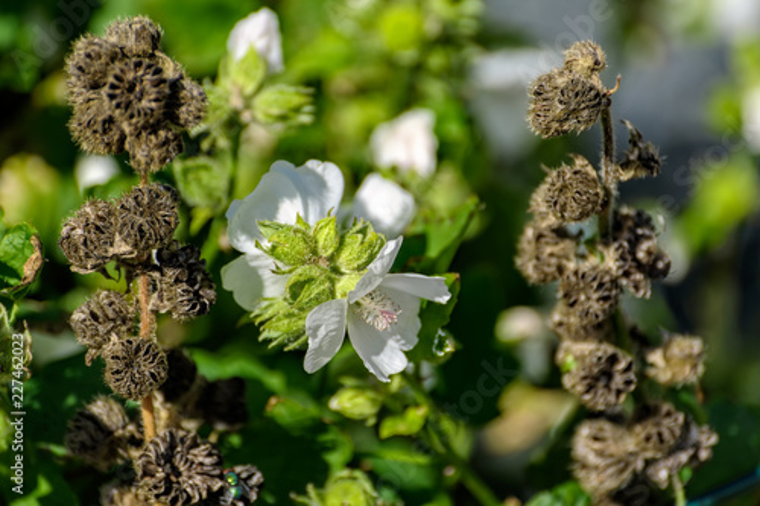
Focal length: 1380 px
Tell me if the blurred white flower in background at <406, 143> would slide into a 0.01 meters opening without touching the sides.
No
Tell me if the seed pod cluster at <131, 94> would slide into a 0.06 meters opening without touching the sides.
Yes
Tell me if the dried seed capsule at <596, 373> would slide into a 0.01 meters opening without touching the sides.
No
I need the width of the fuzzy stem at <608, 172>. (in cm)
Somewhere near 0.3 centimeters.
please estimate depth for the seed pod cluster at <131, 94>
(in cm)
Close to 30.0 centimeters.
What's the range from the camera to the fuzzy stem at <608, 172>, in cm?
It's 31.5 centimeters away.
